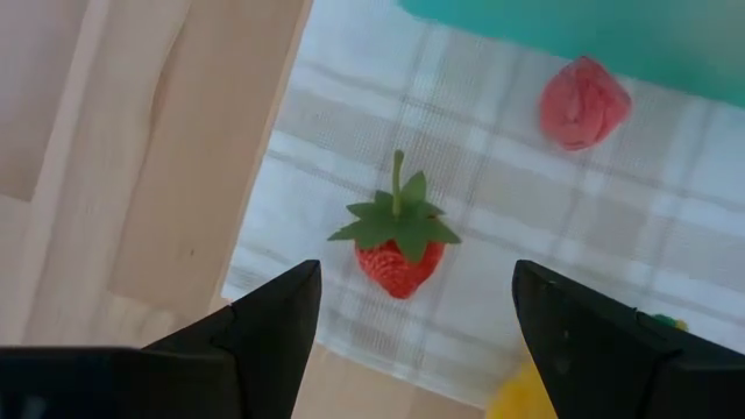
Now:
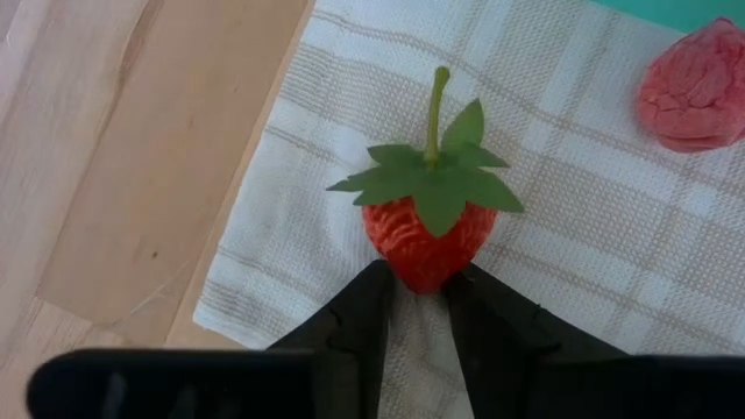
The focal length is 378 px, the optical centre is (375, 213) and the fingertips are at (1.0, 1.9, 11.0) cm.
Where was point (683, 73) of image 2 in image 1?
[561, 98]
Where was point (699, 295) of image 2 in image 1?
[599, 250]
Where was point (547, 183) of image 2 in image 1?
[486, 175]
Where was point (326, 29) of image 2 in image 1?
[307, 75]
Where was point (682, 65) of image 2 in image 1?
[560, 92]
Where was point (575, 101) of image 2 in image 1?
[501, 113]
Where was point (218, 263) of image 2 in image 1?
[239, 254]
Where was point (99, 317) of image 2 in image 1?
[156, 301]
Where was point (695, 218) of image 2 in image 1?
[592, 195]
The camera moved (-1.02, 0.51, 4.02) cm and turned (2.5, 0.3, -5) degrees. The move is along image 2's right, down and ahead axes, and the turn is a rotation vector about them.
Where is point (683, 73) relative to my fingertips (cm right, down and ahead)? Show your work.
Same point in image 1: (561, 98)
Lens distortion: small
With the camera's turn undone = (561, 98) rotated by (-2.5, -0.3, 5) degrees = (565, 132)
Parallax in x = 565 - 683 = -118 px
Pixels from centre = 565 - 375 = 190 px
Depth = (focal length * move right - pixels from centre * move ahead) / parallax = (378 * (-1.02) - 190 * 4.02) / (-118) = (-385.56 - 763.8) / (-118) = -1149.36 / (-118) = 9.7 cm
Right of the camera ≈ 8.1 cm
Down from the camera ≈ -3.7 cm
Offset = (right, down, depth) - fingertips = (8.1, -3.7, 9.7) - (1.0, 1.9, 11.0) = (7.1, -5.6, -1.3) cm
If I closed now, would that point be between the fingertips? no
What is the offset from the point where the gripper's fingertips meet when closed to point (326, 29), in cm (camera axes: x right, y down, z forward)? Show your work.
Same point in image 1: (307, 75)
Lens distortion: small
With the camera's turn undone = (307, 75) rotated by (-2.5, -0.3, 5) degrees = (317, 88)
Parallax in y = 88 - 29 = 59 px
Pixels from centre = 88 - 213 = -125 px
Depth = (focal length * move down - pixels from centre * move ahead) / parallax = (378 * 0.51 - (-125) * 4.02) / 59 = (192.78 - (-502.5)) / 59 = 695.28 / 59 = 11.8 cm
Right of the camera = (x - centre x) * depth / focal length = (326 - 375) * 11.8 / 378 = -1.5 cm
Down from the camera = (y - centre y) * depth / focal length = (29 - 213) * 11.8 / 378 = -5.7 cm
Offset = (right, down, depth) - fingertips = (-1.5, -5.7, 11.8) - (1.0, 1.9, 11.0) = (-2.5, -7.6, 0.8) cm
If I closed now, would that point be between the fingertips? no
